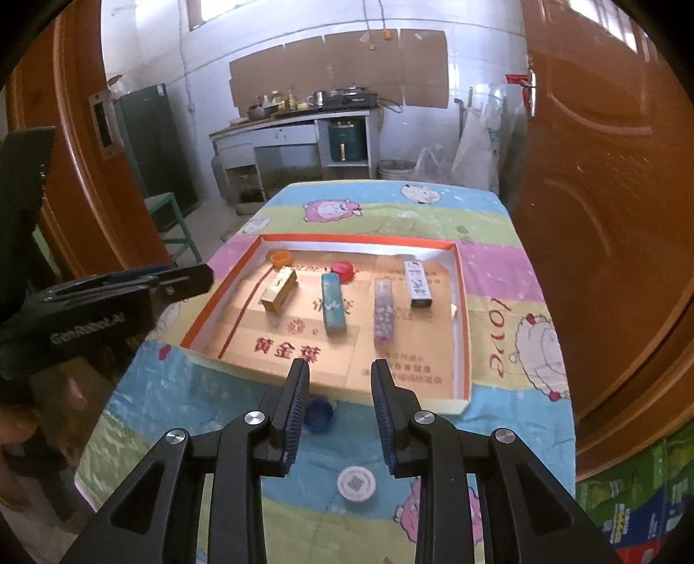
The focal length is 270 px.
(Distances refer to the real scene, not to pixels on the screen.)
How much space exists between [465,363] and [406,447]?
6.98 inches

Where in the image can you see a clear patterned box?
(384, 312)

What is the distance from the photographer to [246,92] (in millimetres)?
1729

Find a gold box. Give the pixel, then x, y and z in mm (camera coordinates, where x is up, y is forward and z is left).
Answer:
(280, 288), at (10, 321, 75)

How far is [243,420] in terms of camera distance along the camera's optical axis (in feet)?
0.249

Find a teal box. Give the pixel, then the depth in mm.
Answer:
[333,303], 304 mm

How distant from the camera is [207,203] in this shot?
249.3 centimetres

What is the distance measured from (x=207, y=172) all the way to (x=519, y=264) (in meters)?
2.946

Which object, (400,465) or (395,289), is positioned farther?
(395,289)

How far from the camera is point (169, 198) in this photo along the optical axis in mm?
1289

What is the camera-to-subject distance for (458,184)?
51.72 inches

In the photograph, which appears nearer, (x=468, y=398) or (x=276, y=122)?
(x=468, y=398)

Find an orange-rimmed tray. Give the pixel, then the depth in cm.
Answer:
(462, 303), 27.0 cm

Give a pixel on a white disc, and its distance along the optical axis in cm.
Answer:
(357, 484), 16.9 cm

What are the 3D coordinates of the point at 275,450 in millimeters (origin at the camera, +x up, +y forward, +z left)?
(-46, 69, 20)

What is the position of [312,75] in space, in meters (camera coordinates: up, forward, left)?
(1.731, 1.557, 0.230)

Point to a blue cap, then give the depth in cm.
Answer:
[319, 414], 22.3 cm

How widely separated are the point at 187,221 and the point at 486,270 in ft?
8.745

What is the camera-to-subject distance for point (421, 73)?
53.90 inches

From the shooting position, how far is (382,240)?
1.207 ft

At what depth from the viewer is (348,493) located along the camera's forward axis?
165 millimetres

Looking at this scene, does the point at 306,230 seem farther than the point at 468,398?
Yes

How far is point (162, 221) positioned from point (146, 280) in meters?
2.722
